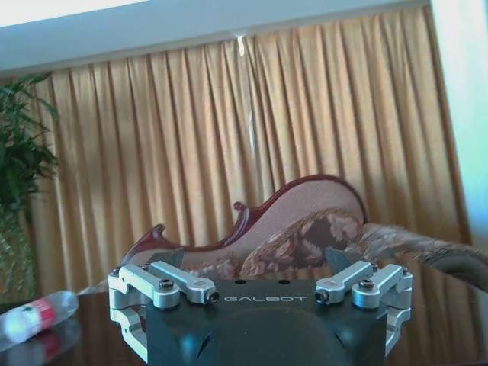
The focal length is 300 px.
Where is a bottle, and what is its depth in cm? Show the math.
Location: (23, 322)
Edge pixels: (33, 302), (45, 328)
Span in pixels = √((45 - 33)² + (328 - 302)²) = 29 px
Physical span ≈ 5.8 cm
Depth = focal length · physical span / span in pixels = 300 · 5.8 / 29 = 60.0 cm
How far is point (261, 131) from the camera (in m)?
2.54
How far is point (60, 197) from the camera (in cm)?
263.0
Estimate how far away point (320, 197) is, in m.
1.90
